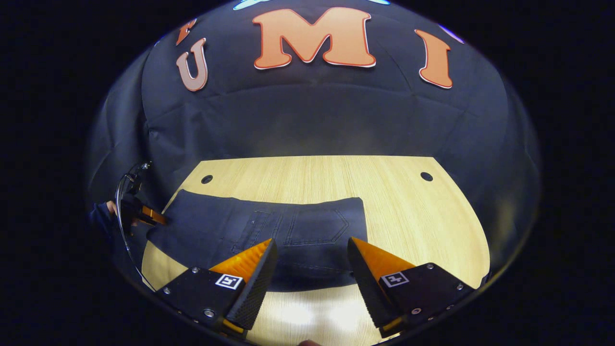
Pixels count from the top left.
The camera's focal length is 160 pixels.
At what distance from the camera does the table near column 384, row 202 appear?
Maybe 38.9 cm.

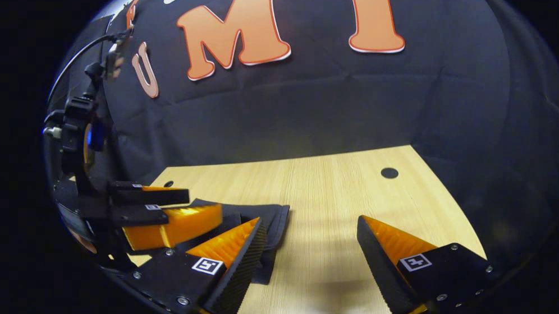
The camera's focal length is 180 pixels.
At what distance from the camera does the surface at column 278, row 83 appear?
Maybe 48.1 cm.

